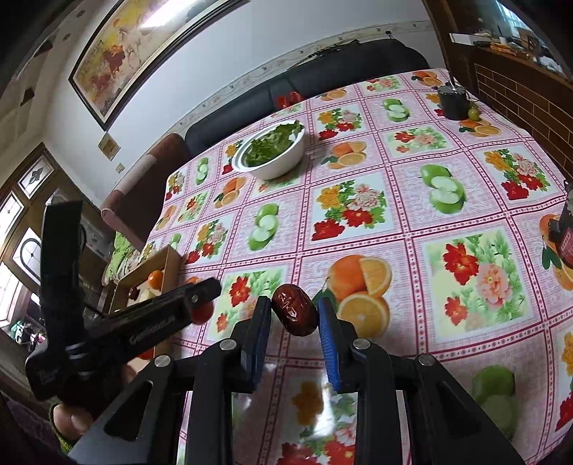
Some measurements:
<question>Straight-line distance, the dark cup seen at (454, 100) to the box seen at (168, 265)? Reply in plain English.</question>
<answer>It's about 0.569 m.</answer>
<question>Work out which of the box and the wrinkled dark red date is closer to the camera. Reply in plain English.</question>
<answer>The wrinkled dark red date, I think.</answer>
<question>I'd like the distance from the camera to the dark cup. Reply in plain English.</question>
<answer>It's about 0.234 m away.</answer>
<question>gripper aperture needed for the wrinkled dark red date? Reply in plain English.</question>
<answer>I'd say 0.021 m.</answer>
